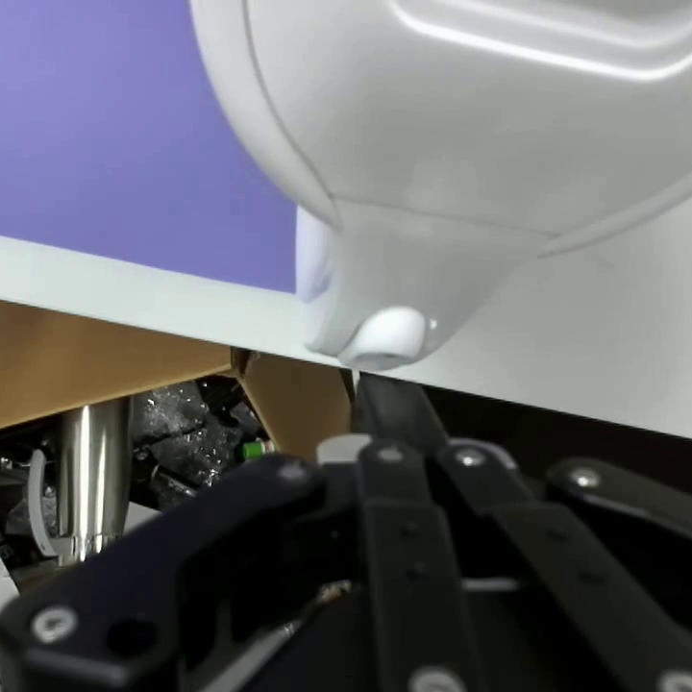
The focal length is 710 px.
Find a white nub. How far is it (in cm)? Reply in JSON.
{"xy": [388, 335], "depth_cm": 17.7}
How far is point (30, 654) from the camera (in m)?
0.080
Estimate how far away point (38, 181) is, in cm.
33.7
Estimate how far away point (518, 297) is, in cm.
39.0
